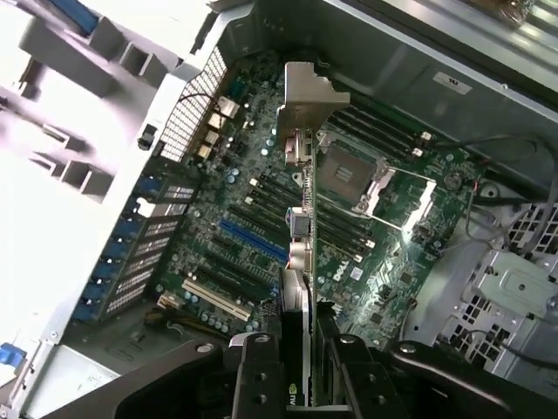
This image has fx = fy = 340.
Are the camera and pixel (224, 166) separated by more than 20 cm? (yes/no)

yes

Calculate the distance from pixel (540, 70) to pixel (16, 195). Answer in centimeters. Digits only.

56.5

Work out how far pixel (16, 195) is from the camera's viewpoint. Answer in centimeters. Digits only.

43.0

